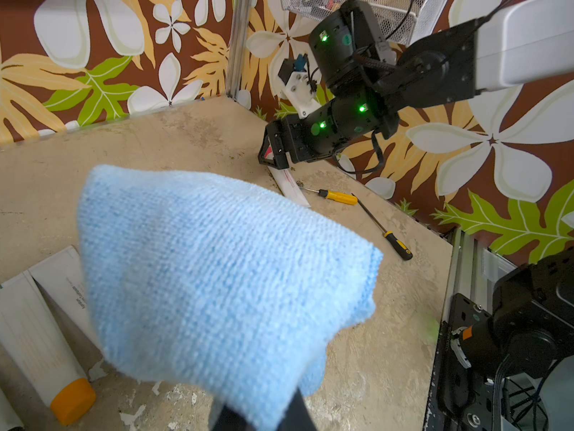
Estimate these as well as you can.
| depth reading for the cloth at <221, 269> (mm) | 67 |
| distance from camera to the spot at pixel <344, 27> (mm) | 265 |
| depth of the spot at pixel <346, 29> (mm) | 266 |
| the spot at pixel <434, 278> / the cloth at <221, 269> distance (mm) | 520 |
